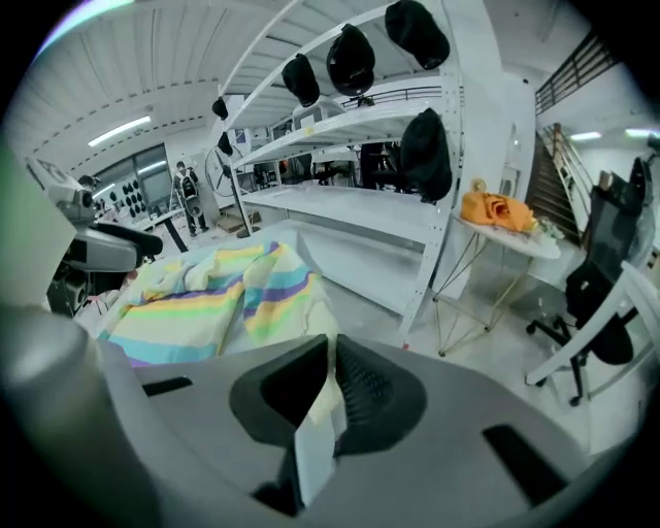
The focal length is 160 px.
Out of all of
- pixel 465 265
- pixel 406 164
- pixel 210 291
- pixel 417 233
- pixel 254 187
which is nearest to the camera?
pixel 210 291

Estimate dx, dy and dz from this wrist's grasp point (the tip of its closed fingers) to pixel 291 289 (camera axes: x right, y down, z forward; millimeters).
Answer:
(-56, -8, 131)

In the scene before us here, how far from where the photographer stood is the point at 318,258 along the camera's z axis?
1.228 m

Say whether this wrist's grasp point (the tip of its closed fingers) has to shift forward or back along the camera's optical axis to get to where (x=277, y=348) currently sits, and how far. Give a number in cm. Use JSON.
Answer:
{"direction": "back", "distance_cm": 2.3}

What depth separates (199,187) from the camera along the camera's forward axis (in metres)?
3.034

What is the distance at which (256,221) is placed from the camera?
2841 millimetres

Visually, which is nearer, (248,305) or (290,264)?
(248,305)

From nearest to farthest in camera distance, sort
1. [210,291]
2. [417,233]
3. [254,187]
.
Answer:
[210,291]
[417,233]
[254,187]

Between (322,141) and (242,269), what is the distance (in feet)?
3.385

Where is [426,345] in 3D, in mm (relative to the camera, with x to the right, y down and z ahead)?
(517, 467, 709)

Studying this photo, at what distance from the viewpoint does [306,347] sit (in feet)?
0.287

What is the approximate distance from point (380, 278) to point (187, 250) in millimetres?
2059

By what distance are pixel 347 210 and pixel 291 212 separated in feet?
5.299

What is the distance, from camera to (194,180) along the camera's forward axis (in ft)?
9.432

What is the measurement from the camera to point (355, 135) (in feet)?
2.602

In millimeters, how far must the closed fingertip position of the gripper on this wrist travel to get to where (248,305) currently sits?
168

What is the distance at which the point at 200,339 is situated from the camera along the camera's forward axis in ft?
0.549

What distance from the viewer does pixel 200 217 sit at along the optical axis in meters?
3.064

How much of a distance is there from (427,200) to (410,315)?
552 millimetres

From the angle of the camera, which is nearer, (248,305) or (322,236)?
(248,305)

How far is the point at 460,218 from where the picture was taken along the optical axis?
456 millimetres

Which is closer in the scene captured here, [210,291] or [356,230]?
[210,291]

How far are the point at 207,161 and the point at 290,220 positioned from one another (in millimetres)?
3391

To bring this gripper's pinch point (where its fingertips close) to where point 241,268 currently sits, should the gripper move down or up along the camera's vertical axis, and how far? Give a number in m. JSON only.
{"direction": "up", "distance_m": 0.035}

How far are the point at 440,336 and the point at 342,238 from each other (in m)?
1.098

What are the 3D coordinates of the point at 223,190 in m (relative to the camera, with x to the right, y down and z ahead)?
(-2.922, -1.895, 3.524)

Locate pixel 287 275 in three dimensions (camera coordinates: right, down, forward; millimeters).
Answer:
(-75, 27, 261)
